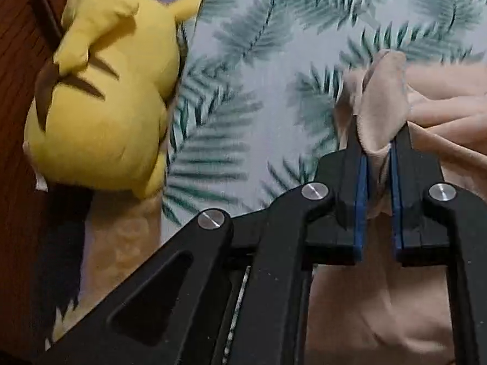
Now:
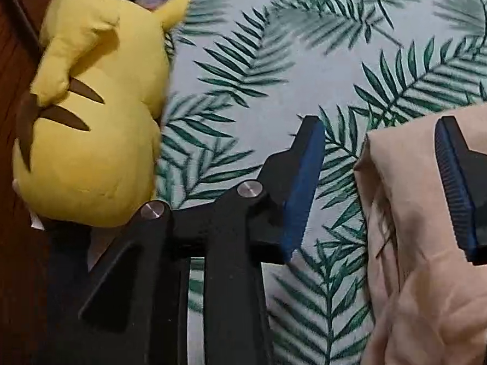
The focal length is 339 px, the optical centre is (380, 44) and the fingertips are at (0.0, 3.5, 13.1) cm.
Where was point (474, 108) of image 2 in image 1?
[432, 67]
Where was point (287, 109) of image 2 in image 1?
[285, 69]
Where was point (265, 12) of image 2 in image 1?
[272, 1]
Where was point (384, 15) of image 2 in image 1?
[368, 8]
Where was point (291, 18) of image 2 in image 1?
[292, 6]
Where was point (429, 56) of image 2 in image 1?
[402, 37]
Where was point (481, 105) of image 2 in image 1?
[439, 66]
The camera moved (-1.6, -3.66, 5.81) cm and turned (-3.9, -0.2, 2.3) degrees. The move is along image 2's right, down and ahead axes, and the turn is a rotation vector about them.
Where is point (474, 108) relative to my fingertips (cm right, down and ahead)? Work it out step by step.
Same point in image 1: (432, 67)
Lens distortion: small
Corrected for the turn = (432, 67) rotated by (3.9, 0.2, -2.3) degrees = (434, 42)
Shift in y = 42 − 108 = -66 px
Pixels from centre = 42 − 44 = -2 px
Depth = (focal length × move down − pixels from centre × move ahead) / shift = (339 × (-3.66) − (-2) × 5.81) / (-66) = (-1240.74 − (-11.62)) / (-66) = -1229.12 / (-66) = 18.6 cm
Right of the camera ≈ 5.4 cm
Down from the camera ≈ 3.7 cm
From the fingertips = (right, down, depth) − fingertips = (5.4, 3.7, 18.6) − (0.0, 3.5, 13.1) = (5.4, 0.2, 5.5) cm
Would the fingertips close on that exact spot? no
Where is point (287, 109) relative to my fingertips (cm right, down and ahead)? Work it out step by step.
Same point in image 1: (285, 69)
Lens distortion: small
Corrected for the turn = (285, 69) rotated by (3.9, 0.2, -2.3) degrees = (287, 50)
Shift in y = 50 − 109 = -59 px
Pixels from centre = 50 − 44 = 6 px
Depth = (focal length × move down − pixels from centre × move ahead) / shift = (339 × (-3.66) − 6 × 5.81) / (-59) = (-1240.74 − 34.86) / (-59) = -1275.6 / (-59) = 21.6 cm
Right of the camera ≈ -6.1 cm
Down from the camera ≈ 4.3 cm
From the fingertips = (right, down, depth) − fingertips = (-6.1, 4.3, 21.6) − (0.0, 3.5, 13.1) = (-6.1, 0.8, 8.5) cm
Would the fingertips close on that exact spot? no
